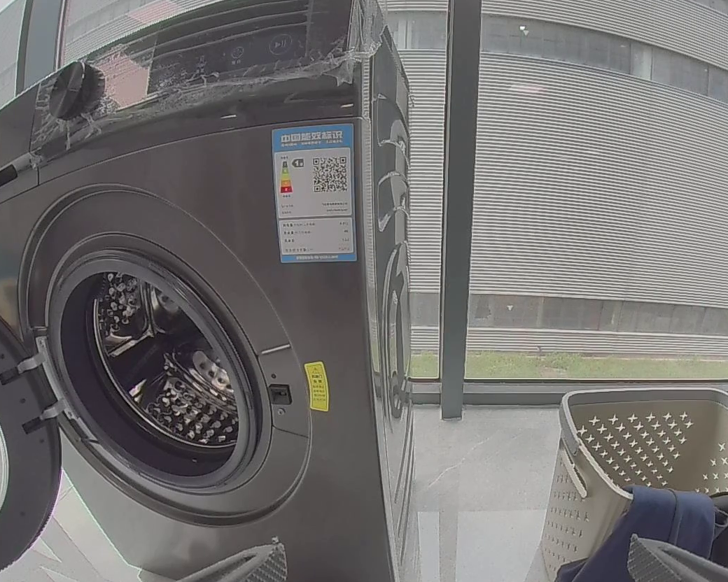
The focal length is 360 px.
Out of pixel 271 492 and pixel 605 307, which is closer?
pixel 271 492

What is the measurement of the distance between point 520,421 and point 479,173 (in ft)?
2.504

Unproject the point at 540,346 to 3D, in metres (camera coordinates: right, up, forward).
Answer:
(0.588, -0.175, 1.110)

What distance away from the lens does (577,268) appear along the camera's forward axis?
1.019m

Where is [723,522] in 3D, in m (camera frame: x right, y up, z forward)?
(0.432, -0.269, 0.241)

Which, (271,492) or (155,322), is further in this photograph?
(155,322)

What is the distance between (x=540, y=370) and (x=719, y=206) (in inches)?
34.11

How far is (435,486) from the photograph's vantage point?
78.3 cm

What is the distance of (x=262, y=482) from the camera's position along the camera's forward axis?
1.378 ft

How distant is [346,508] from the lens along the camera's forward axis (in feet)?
1.309

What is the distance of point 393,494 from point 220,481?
23.2 centimetres

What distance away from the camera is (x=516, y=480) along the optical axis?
0.761 m

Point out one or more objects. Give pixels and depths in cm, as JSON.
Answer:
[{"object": "washing machine", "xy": [199, 292], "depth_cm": 36.5}]

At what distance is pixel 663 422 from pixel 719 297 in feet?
2.840

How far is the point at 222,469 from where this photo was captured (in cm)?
42.5

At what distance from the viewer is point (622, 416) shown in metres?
0.508

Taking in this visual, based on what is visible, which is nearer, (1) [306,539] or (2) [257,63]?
(2) [257,63]

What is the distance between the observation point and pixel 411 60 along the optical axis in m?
0.920
